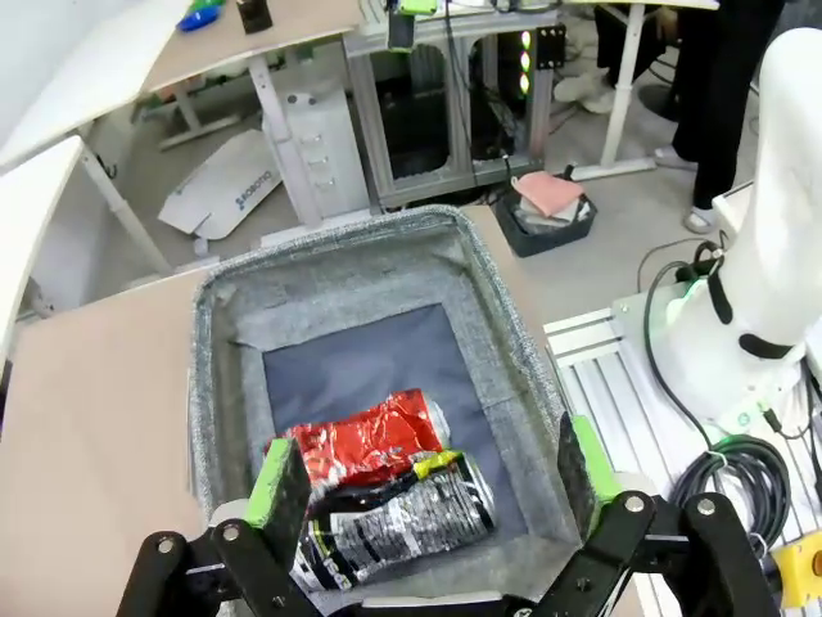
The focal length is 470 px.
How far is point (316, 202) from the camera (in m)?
1.630
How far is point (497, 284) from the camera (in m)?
0.311
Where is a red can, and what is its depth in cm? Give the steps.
Position in the image: (367, 438)
Endpoints: (359, 413), (382, 482)
Size in the image = √((382 − 359)² + (482 − 413)²) = 73 px
Real size ≈ 4.9 cm
Depth = focal length × real size ÷ size in the image = 470 × 4.9 ÷ 73 = 31.5 cm
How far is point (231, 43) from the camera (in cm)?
101.9
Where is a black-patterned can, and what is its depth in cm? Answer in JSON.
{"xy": [409, 513], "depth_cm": 26.6}
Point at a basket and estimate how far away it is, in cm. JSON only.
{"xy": [212, 387], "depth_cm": 30.3}
